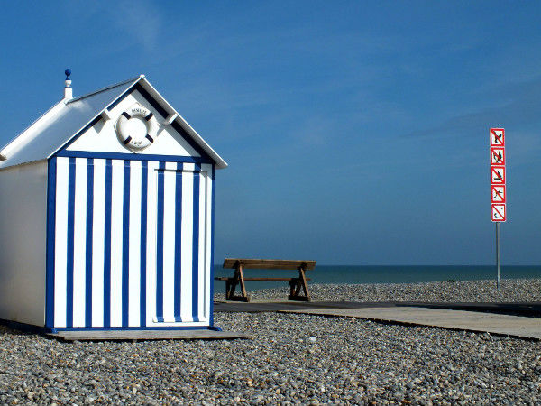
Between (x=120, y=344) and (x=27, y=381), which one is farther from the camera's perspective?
(x=120, y=344)

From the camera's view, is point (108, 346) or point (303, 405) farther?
point (108, 346)

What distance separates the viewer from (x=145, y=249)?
376 inches

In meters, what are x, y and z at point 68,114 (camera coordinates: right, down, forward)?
(-2.64, -1.16, 10.87)

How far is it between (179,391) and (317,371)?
142 centimetres

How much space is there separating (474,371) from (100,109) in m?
5.07

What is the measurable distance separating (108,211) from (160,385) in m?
3.60

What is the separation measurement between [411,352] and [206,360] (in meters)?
2.09

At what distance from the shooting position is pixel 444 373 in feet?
22.7

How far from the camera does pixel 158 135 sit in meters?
9.78

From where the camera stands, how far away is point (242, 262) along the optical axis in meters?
15.3

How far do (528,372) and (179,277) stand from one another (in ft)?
13.9

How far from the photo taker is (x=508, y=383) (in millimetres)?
6535

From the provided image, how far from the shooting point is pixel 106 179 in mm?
9461

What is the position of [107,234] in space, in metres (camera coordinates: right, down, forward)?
(-1.85, 0.35, 9.41)

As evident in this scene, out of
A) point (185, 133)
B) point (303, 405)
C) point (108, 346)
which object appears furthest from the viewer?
point (185, 133)

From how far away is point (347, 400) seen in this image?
5.81 meters

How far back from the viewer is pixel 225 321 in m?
11.2

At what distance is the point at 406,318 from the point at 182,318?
11.1 ft

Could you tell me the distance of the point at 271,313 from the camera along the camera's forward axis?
12406mm

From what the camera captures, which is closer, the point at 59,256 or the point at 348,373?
the point at 348,373

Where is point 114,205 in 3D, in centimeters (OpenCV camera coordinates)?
(-178, 3, 945)

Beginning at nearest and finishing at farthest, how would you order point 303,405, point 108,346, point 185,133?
point 303,405 < point 108,346 < point 185,133
